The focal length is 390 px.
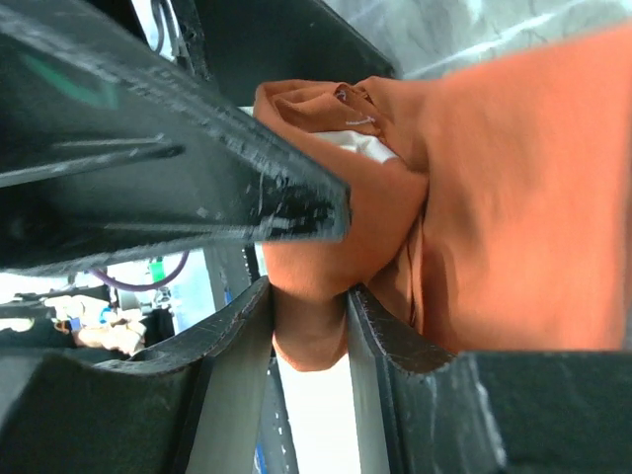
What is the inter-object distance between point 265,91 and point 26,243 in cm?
8.1

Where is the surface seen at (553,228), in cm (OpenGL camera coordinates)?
(5.3, 0.2, -9.0)

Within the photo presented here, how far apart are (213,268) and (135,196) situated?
0.305 meters

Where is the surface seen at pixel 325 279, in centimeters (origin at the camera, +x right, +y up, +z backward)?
(0.1, -1.4, -12.3)

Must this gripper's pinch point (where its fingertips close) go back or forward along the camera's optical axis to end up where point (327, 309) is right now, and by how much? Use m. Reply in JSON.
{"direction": "back", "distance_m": 0.019}

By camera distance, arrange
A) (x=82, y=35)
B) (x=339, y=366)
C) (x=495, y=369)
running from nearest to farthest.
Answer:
(x=495, y=369), (x=82, y=35), (x=339, y=366)

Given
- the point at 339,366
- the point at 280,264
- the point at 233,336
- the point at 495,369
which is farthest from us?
the point at 339,366

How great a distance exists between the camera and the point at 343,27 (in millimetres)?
125

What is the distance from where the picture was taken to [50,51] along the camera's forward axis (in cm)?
6.4

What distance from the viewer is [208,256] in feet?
1.295

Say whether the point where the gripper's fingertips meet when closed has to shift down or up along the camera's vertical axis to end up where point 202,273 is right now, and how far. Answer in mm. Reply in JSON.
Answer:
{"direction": "down", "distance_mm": 26}

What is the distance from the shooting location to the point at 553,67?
84 mm

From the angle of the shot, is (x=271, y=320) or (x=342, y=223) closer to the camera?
(x=342, y=223)

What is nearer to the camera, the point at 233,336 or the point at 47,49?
the point at 47,49

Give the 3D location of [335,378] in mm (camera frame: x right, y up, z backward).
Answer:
(6, -74, -199)

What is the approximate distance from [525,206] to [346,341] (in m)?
0.079

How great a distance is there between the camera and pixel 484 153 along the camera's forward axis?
10.3 centimetres

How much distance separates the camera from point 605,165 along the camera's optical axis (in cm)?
7.7

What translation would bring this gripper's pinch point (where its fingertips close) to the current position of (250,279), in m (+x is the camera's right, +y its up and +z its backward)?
(-0.052, -0.016, -0.153)

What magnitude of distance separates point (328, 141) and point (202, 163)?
4.8cm

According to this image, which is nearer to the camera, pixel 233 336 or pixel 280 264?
pixel 233 336

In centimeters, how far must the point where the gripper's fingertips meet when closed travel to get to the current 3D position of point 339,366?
6.6

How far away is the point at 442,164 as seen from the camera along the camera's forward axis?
4.44 inches

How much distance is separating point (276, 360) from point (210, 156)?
0.764ft

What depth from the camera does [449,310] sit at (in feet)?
0.389

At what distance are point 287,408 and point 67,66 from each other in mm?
252

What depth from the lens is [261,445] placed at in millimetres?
332
